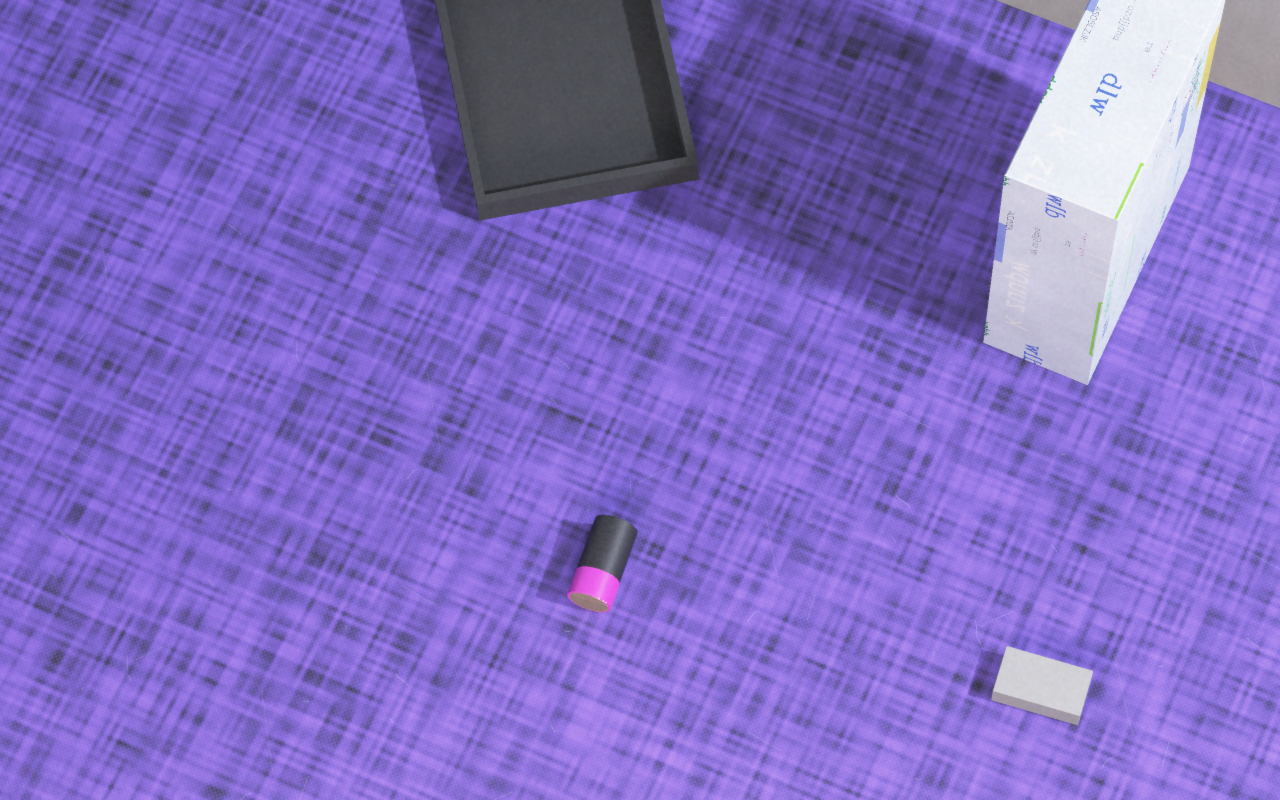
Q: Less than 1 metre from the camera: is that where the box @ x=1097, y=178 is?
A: No
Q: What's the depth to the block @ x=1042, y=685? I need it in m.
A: Approximately 2.26 metres
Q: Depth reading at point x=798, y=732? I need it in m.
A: Approximately 2.27 metres
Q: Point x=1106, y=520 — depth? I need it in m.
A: Approximately 2.32 metres
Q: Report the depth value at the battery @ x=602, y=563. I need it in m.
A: Approximately 2.29 metres
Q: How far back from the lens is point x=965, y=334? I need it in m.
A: Approximately 2.37 metres
